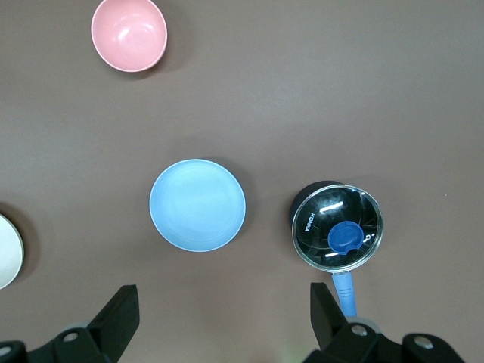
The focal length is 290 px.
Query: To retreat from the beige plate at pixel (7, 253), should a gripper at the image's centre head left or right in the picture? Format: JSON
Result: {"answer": "right"}
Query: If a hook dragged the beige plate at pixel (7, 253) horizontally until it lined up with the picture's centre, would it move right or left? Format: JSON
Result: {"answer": "right"}
